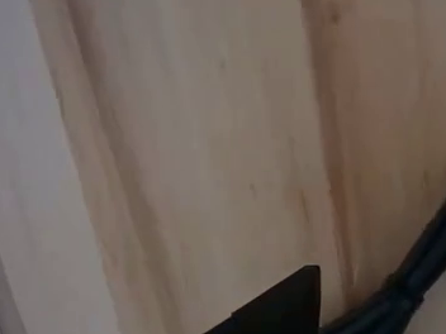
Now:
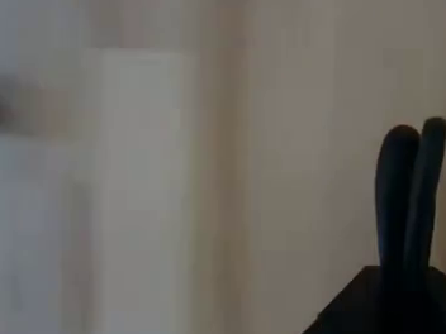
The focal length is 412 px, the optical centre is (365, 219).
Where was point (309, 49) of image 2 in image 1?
out of view
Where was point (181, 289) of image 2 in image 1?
[96, 179]
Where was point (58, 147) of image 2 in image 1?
out of view
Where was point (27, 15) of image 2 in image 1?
out of view
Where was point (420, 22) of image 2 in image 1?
out of view
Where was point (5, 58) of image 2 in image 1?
out of view
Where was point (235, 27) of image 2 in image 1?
out of view
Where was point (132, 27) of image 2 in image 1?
out of view
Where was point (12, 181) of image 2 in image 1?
out of view
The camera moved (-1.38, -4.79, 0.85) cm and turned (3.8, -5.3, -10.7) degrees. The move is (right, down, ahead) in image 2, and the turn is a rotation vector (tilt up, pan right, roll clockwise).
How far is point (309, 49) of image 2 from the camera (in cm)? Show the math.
In image 1: out of view, so can't triangulate
Depth ≈ 13.0 cm
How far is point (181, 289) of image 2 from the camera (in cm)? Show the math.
In image 1: (96, 179)
Lens distortion: small
Without the rotation = (96, 179) rotated by (-3.8, 5.3, 10.7) degrees = (158, 165)
Shift in y = 165 - 289 = -124 px
Pixels from centre = 165 - 219 = -54 px
Depth = (focal length * move down - pixels from centre * move ahead) / shift = (412 * (-4.79) - (-54) * 0.85) / (-124) = (-1973.48 - (-45.9)) / (-124) = -1927.58 / (-124) = 15.5 cm
